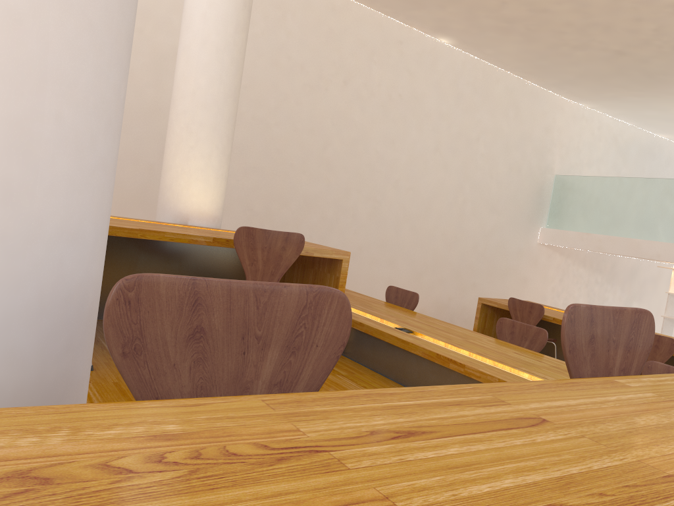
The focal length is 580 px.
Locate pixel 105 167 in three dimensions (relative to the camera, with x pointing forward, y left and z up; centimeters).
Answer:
(92, 36, 13)

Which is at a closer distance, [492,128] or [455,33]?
[455,33]

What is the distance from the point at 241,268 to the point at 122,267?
0.76m

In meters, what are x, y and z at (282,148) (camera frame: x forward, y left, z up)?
(5.90, 0.56, 1.05)

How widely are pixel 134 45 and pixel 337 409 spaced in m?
5.09

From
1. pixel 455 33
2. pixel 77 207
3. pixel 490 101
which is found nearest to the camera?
pixel 77 207

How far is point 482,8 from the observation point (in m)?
5.83

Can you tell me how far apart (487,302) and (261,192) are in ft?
8.09

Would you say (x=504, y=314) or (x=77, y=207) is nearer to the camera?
(x=77, y=207)

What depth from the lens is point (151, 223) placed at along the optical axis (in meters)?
3.27

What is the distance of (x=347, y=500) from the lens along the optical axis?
0.42 metres

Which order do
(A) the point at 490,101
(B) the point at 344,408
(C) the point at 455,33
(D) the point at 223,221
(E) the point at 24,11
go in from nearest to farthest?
1. (B) the point at 344,408
2. (E) the point at 24,11
3. (D) the point at 223,221
4. (C) the point at 455,33
5. (A) the point at 490,101

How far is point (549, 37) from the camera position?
247 inches

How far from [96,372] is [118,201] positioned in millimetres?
2938

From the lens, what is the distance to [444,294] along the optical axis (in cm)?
744

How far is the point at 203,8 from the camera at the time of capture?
3.59 m

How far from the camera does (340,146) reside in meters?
6.28

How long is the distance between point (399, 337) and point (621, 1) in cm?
415

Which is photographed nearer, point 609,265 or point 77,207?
point 77,207

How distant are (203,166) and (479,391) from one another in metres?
3.16

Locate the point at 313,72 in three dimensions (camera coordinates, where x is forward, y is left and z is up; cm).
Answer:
(597, 24, 185)

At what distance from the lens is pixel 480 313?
224 inches

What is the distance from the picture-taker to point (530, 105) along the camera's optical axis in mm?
7844
